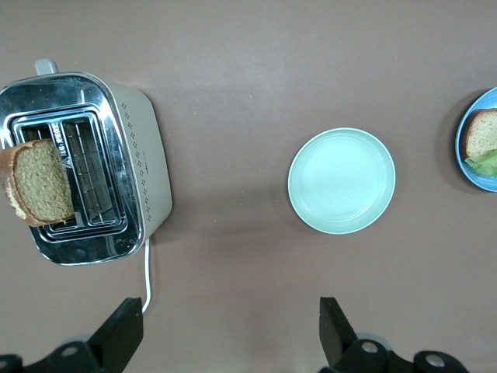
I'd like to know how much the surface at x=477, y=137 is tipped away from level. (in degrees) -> 1
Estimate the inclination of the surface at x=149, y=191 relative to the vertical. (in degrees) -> 1
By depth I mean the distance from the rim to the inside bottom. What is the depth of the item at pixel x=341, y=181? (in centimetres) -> 1.5
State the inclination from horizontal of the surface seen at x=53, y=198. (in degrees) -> 77
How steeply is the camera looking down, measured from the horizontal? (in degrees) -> 79
